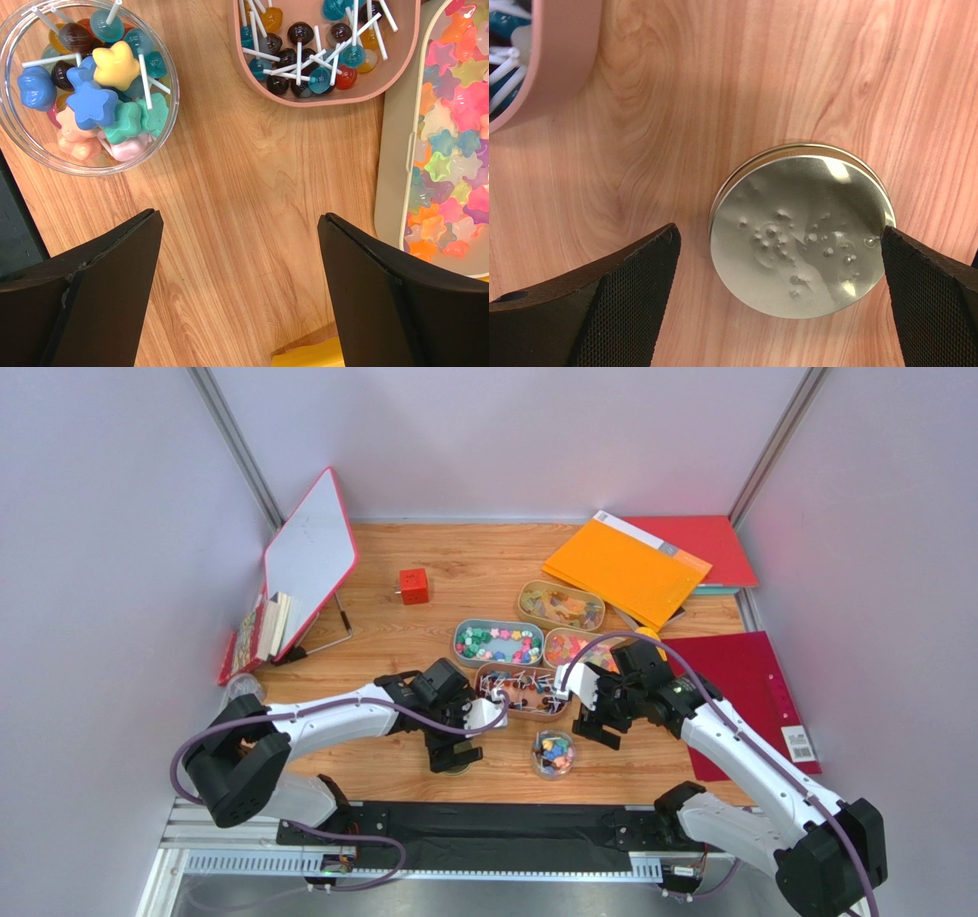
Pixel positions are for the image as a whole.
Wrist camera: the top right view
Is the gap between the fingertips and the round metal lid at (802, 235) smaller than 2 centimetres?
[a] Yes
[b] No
[a] Yes

